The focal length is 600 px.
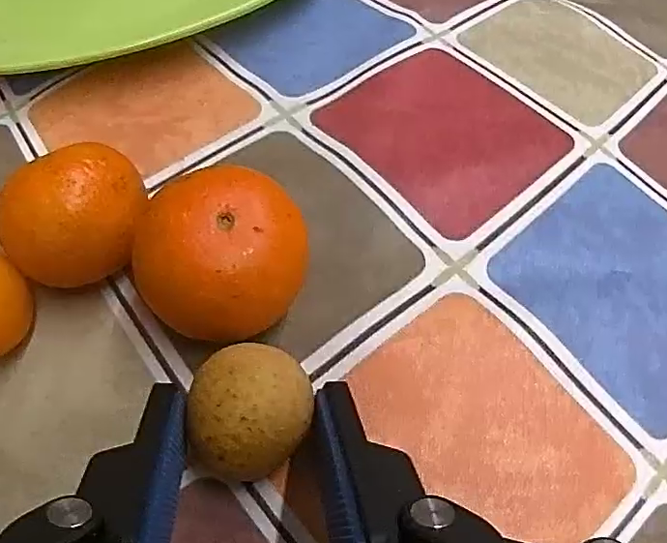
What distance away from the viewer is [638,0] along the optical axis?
24.9 centimetres

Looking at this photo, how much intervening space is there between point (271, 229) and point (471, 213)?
0.221 ft

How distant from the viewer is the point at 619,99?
0.201 meters

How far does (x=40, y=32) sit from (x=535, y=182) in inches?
8.07

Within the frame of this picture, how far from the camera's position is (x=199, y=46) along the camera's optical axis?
0.705 feet

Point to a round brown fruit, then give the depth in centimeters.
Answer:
(250,425), 11.1 centimeters

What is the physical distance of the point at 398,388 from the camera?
0.137 m

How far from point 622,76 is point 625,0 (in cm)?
7.3

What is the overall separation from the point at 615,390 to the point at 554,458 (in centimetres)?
2.5

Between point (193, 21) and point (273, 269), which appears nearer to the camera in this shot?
point (273, 269)

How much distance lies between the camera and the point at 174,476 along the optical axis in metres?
0.102

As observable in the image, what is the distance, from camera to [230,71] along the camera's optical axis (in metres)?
0.205

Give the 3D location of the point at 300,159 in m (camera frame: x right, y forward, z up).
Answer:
(-0.010, 0.179, 0.034)

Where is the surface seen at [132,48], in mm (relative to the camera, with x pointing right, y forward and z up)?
(-67, 184, 75)

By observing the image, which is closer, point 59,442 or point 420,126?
point 59,442

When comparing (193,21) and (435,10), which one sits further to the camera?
(435,10)

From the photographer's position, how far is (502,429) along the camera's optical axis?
0.430ft

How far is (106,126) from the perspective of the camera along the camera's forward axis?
0.189 metres
